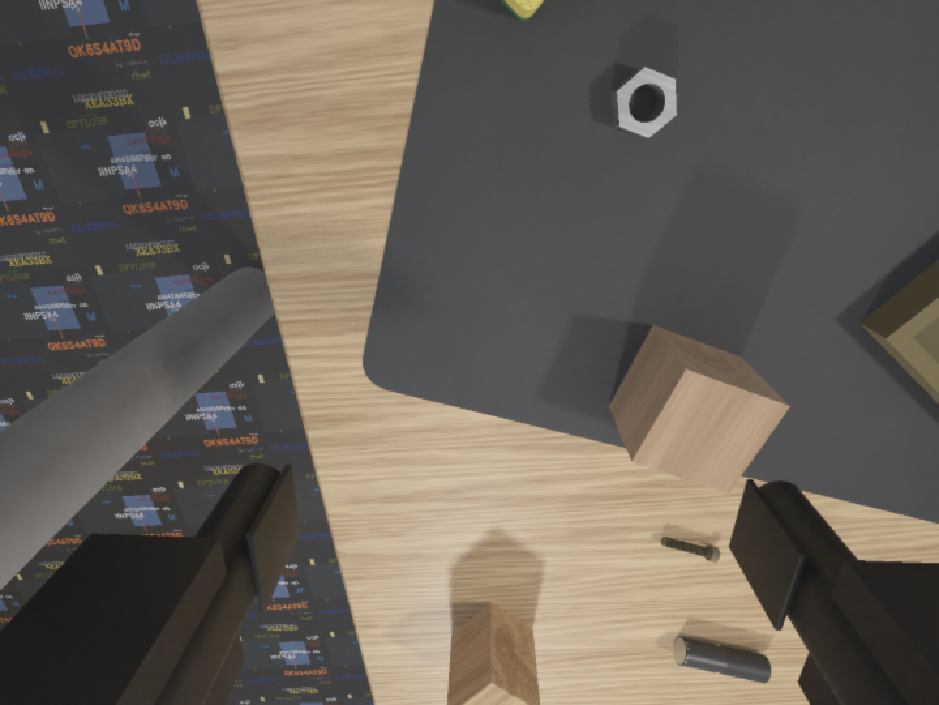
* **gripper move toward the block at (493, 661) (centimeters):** left: 0 / down: 16 / forward: 8
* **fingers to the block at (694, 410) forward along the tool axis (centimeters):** 7
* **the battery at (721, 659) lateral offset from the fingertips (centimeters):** right: 12
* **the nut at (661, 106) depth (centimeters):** 19
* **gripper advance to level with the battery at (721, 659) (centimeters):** 11
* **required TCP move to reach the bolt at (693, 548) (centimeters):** right: 10 / down: 12 / forward: 11
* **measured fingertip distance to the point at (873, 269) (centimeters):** 19
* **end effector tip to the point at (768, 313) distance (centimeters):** 16
